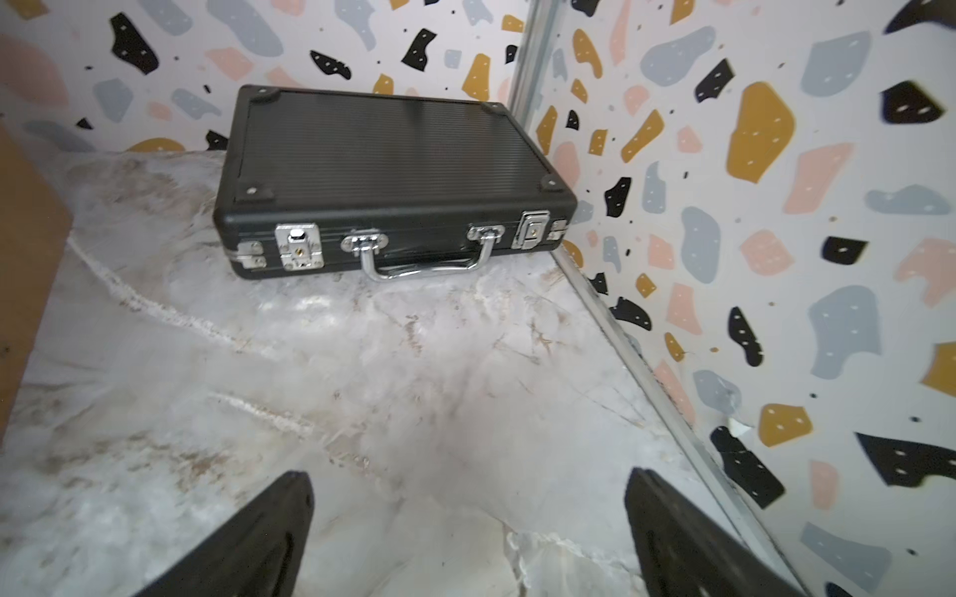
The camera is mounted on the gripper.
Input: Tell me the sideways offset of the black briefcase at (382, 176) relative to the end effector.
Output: Should be 7.6 cm to the left.
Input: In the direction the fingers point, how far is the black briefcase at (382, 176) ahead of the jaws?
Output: That'd be 22.9 cm.
